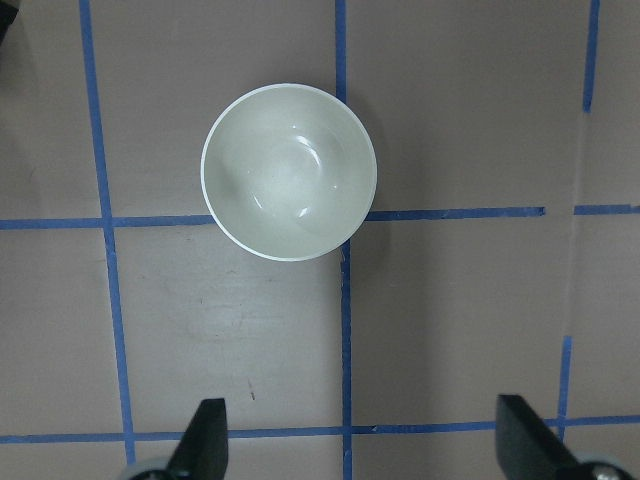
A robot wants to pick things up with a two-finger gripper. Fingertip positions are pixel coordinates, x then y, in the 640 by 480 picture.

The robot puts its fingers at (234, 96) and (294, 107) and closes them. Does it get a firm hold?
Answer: No

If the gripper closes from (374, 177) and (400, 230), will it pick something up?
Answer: No

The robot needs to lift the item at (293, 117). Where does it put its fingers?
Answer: [[310, 142], [357, 86]]

